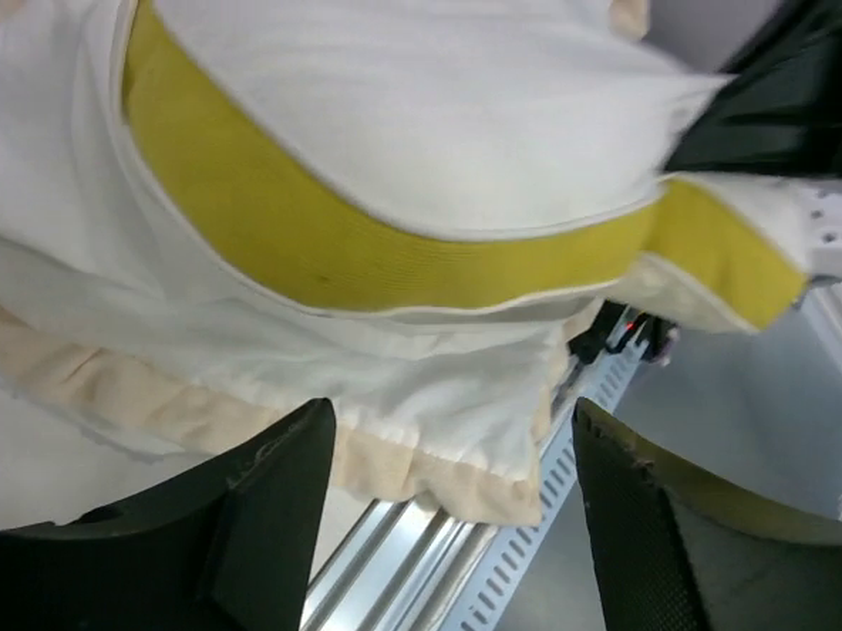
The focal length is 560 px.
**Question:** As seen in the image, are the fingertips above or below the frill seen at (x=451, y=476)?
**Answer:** above

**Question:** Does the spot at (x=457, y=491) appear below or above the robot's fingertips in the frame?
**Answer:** below

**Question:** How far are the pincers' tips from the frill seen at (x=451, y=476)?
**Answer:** 238 mm

